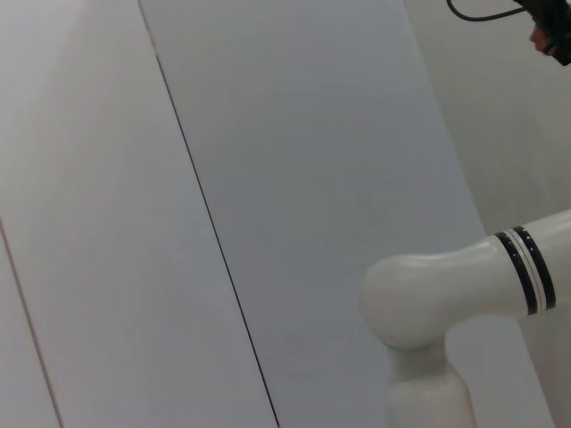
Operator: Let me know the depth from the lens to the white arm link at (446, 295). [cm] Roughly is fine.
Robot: It's 47 centimetres away.
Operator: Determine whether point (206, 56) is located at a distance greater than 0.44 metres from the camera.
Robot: Yes.
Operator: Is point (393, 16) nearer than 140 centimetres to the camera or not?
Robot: Yes.
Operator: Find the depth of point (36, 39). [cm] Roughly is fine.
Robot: Roughly 59 centimetres.
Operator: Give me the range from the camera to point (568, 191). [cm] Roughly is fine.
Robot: Approximately 135 centimetres.
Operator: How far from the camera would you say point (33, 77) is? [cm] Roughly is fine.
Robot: It's roughly 57 centimetres from the lens.
